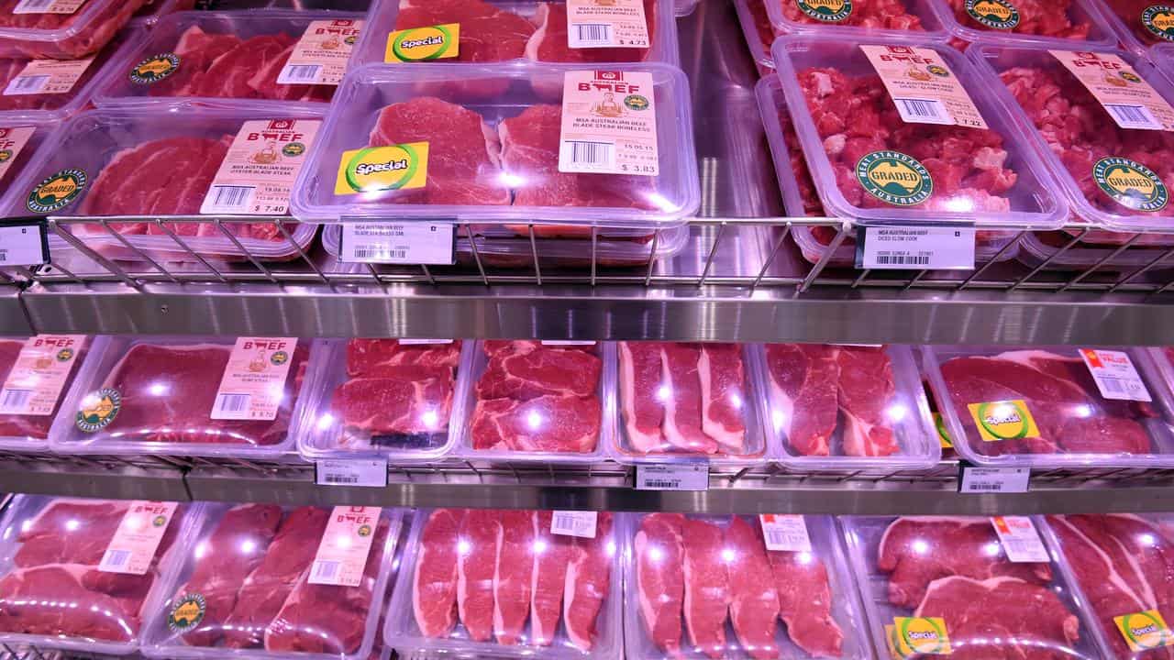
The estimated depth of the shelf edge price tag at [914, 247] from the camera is 40.6 cm.
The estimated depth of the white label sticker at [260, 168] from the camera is 49.2 cm.
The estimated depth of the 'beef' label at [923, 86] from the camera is 50.2 cm.
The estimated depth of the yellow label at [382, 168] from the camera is 44.0 cm.
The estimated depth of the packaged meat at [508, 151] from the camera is 46.8 cm.
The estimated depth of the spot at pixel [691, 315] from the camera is 43.6 cm.
